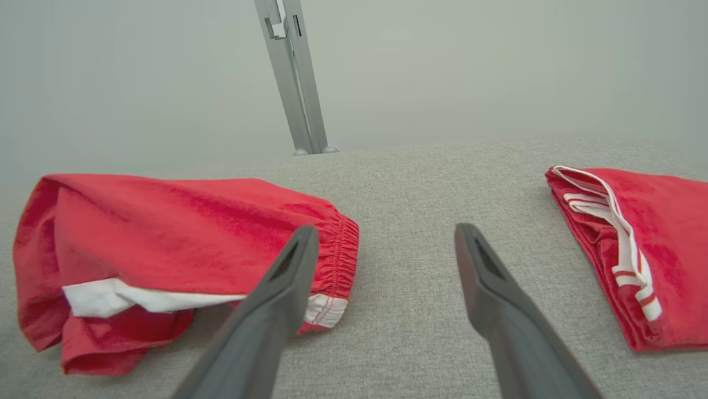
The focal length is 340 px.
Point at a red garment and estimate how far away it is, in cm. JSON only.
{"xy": [183, 237], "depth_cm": 19.6}
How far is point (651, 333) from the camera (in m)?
0.19
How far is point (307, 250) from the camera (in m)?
0.10
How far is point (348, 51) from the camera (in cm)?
64.7
